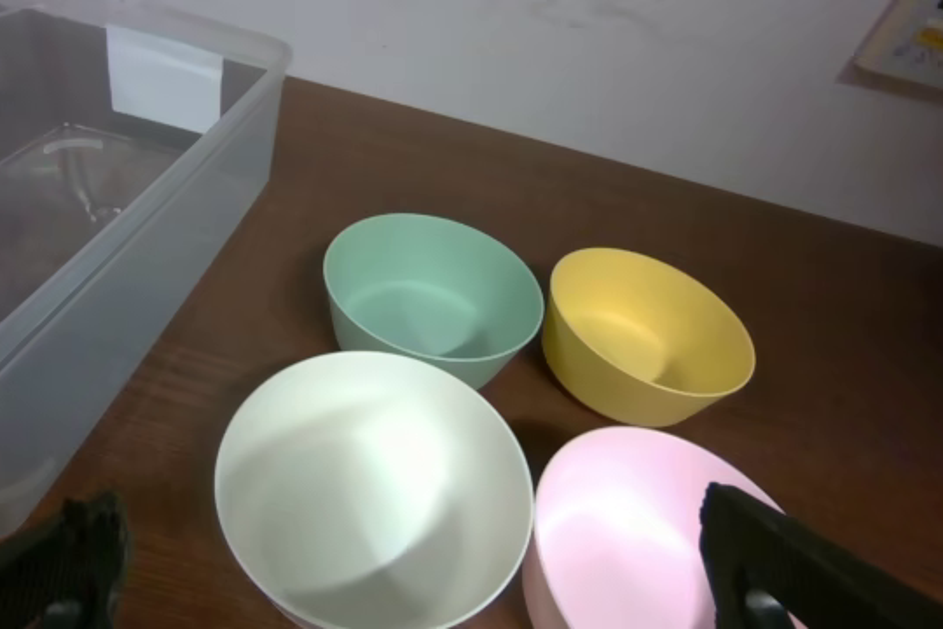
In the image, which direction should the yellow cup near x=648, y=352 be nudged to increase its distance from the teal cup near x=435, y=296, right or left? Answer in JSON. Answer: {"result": "right"}
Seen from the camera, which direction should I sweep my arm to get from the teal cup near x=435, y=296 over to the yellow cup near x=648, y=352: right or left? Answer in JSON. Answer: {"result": "right"}
